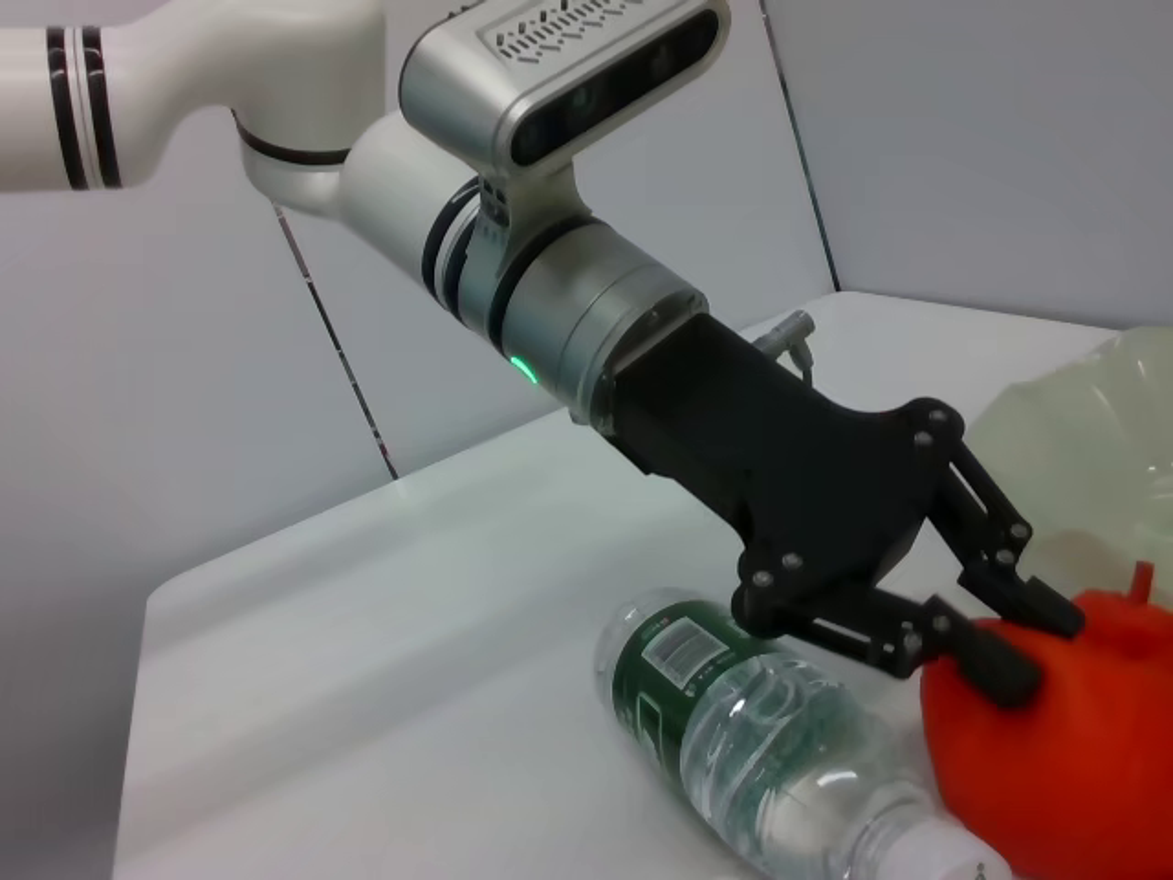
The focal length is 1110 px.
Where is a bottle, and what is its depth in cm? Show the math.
Position in the image: (800, 778)
Opposite edges: (721, 837), (856, 702)
Span in the image = √((856 − 721)² + (837 − 702)²) = 191 px
Actual span ≈ 5.7 cm
Distance from the camera = focal length × actual span / span in the image = 1110 × 5.7 / 191 = 33.1 cm
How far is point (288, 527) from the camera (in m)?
0.85
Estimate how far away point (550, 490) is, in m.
0.73
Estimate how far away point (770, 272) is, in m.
0.94
